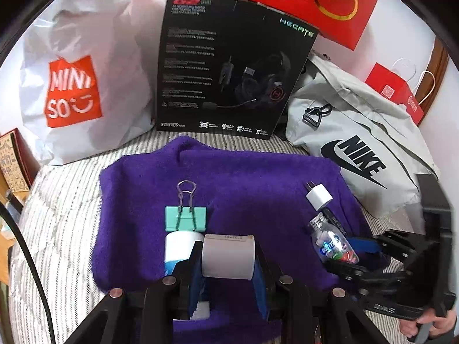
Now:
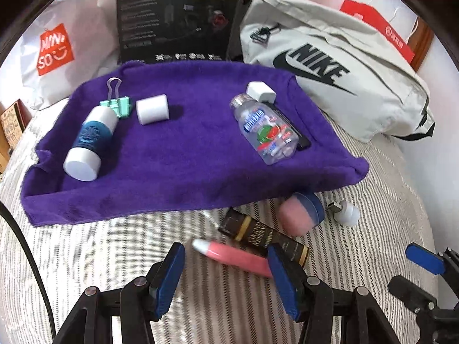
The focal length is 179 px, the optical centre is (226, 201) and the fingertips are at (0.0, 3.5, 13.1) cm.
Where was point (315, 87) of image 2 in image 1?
[354, 179]
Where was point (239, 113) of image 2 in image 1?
[317, 236]
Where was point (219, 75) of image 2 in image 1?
[280, 169]
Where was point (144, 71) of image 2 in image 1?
[206, 158]
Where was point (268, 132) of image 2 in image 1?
[340, 257]
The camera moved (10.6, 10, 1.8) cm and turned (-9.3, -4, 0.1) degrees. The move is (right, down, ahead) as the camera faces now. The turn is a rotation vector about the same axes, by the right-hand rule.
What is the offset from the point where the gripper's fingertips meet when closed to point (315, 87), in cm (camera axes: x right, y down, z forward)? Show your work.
Same point in image 1: (354, 179)
Lens distortion: too large to triangulate
Depth by eye: about 21.4 cm
Right of the camera: about 14.0 cm
Down from the camera: about -17.8 cm
Offset = (right, down, depth) - fingertips = (14.0, -17.8, 21.4) - (0.0, 3.5, 13.1) = (14.0, -21.3, 8.3) cm
Between the fingers? no
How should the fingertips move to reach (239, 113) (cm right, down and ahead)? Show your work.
Same point in image 1: (317, 236)
Lens distortion: too large to triangulate
Depth by eye: about 16.8 cm
Right of the camera: about 1.3 cm
Down from the camera: about -9.0 cm
Offset = (right, down, depth) - fingertips = (1.3, -9.0, 16.8) - (0.0, 3.5, 13.1) = (1.3, -12.5, 3.7) cm
Between the fingers? no
